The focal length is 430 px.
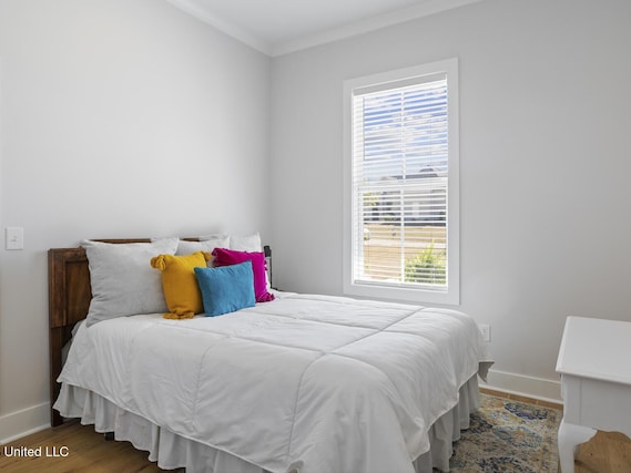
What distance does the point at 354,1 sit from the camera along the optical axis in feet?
10.9

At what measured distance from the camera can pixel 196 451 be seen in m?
1.90

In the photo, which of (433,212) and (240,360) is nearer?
(240,360)

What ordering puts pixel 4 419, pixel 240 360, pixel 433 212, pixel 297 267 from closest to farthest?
pixel 240 360 → pixel 4 419 → pixel 433 212 → pixel 297 267

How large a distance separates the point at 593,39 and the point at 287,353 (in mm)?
2768

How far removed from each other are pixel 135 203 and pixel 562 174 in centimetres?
292

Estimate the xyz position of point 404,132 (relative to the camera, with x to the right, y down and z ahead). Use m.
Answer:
(0.73, -0.86, 3.49)

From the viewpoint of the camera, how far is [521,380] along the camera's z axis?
296 centimetres

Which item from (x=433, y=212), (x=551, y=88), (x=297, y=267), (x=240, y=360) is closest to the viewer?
(x=240, y=360)

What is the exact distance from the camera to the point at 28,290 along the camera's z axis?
2.46 m

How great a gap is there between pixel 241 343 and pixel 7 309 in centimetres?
144

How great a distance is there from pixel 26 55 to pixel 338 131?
2276 millimetres

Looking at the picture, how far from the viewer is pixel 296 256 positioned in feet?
13.3

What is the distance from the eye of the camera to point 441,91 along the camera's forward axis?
3303 mm

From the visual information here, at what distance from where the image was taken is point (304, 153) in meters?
4.00

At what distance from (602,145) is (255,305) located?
246 cm

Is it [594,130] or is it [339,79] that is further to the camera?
[339,79]

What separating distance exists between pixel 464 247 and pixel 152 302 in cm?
220

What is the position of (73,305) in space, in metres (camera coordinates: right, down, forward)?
(-1.44, 0.41, 2.59)

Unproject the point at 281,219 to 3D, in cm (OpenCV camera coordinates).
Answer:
(-33, -16, 417)

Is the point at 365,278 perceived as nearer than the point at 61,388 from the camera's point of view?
No

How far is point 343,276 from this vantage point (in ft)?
12.4

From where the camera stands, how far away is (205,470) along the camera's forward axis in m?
1.87
